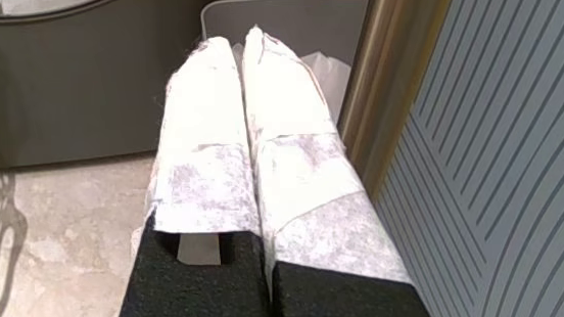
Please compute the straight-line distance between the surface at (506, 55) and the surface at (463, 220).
0.131 m
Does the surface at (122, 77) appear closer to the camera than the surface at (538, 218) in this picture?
no
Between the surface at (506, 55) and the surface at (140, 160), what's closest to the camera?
the surface at (506, 55)
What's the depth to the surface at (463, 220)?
0.452 m
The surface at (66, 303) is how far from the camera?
0.828 m
